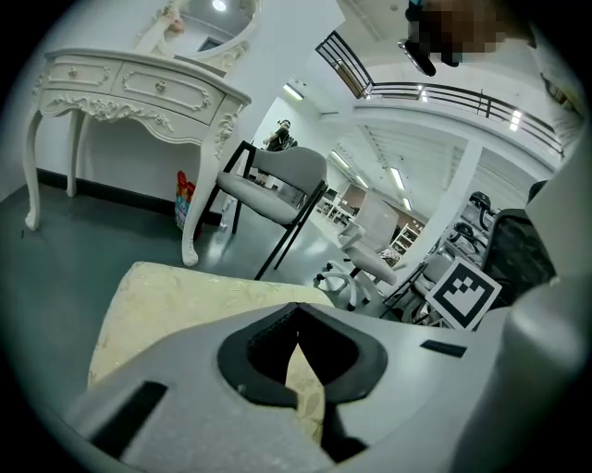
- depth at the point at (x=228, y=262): 29.7 inches.
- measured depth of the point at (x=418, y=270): 39.9 inches.
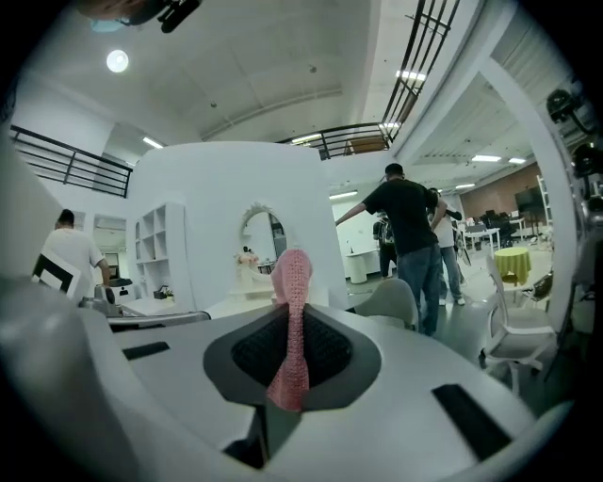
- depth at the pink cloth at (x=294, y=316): 3.8 inches.
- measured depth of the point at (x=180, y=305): 45.7 inches.
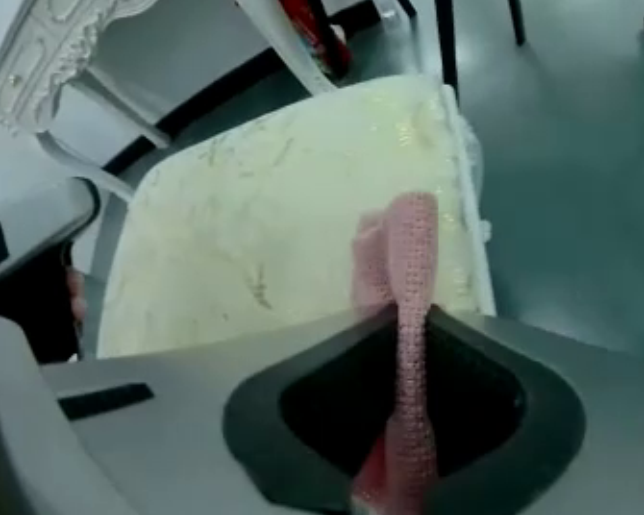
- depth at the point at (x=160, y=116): 49.2 inches.
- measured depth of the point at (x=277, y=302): 6.3 inches.
